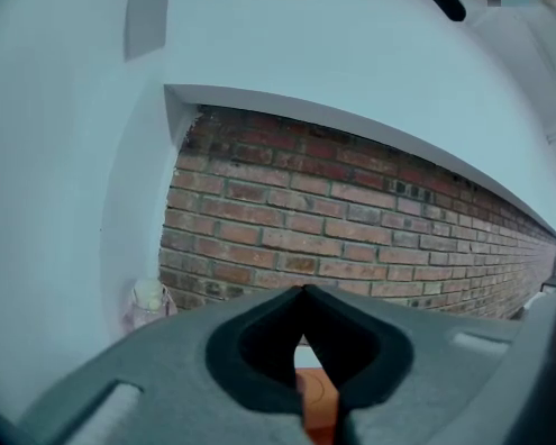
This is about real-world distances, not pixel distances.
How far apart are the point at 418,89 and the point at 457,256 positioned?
27.04 inches

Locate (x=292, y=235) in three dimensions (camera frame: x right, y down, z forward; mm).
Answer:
(41, 37, 478)

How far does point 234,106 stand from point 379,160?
480mm

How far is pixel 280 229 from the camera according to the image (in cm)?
47.8

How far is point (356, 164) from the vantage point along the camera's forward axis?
476 mm

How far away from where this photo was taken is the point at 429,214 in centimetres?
48.0

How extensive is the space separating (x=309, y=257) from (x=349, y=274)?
5.51 inches

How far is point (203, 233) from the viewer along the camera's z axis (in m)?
0.48

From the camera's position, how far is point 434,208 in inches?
18.89

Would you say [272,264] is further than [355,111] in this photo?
Yes

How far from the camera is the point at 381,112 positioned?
1.067 ft

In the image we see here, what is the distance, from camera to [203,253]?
0.48m

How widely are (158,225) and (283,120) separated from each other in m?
0.49

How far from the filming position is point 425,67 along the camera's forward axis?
0.32 metres

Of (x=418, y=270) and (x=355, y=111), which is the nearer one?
(x=355, y=111)

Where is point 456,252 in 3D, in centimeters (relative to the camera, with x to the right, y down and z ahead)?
(73.8, 15.0, 48.3)

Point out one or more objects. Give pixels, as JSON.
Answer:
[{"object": "container", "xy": [316, 399]}]

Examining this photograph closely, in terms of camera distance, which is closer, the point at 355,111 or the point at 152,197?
the point at 355,111
